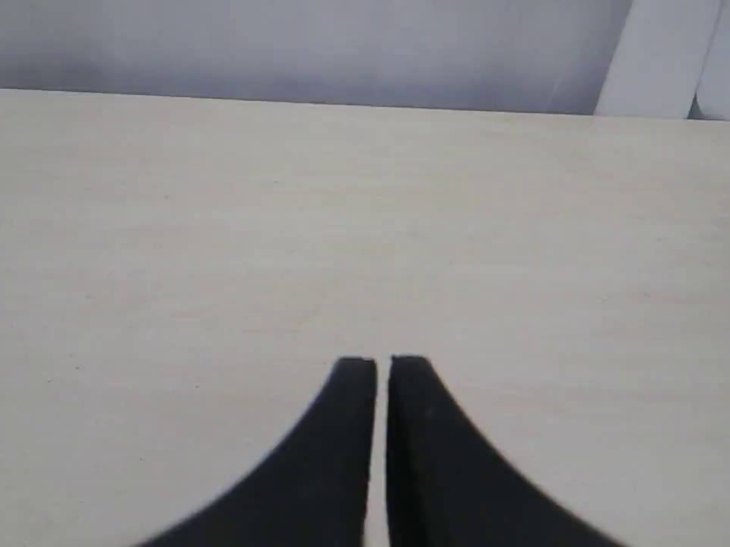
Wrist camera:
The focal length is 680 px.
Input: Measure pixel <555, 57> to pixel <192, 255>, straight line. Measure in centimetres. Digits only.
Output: 44.7
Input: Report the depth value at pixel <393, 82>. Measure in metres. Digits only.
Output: 0.702
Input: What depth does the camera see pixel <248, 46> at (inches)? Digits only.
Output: 26.5
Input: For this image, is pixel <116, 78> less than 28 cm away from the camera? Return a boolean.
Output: False
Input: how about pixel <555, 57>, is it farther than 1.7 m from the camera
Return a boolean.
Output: False
